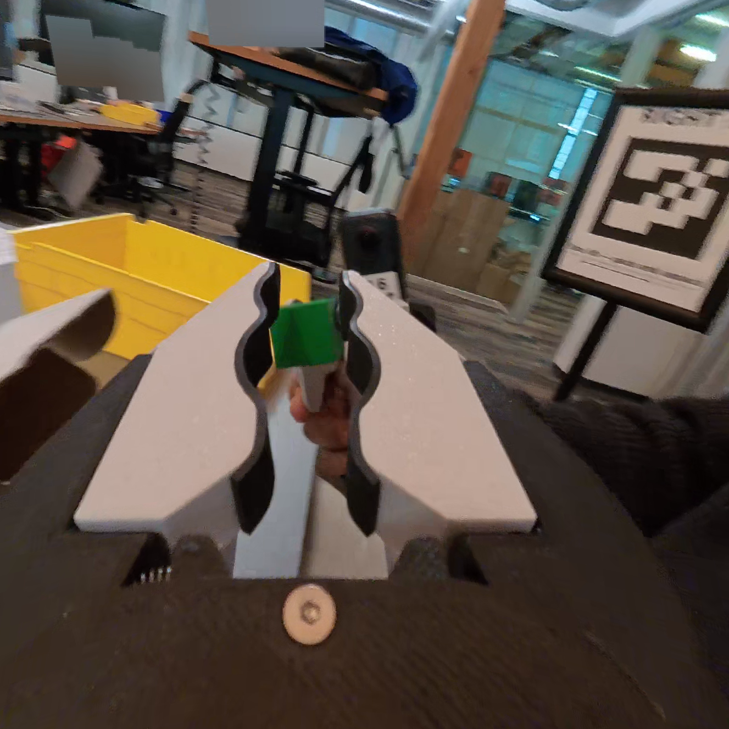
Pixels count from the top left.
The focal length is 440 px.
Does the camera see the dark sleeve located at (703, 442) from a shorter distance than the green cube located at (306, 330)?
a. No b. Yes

a

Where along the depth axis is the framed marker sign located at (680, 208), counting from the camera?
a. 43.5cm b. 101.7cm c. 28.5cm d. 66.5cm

d

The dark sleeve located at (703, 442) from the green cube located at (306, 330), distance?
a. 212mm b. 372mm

b

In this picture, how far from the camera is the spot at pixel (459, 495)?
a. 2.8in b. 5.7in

a

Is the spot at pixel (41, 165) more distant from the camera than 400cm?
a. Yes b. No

b

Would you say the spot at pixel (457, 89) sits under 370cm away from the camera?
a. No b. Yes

b

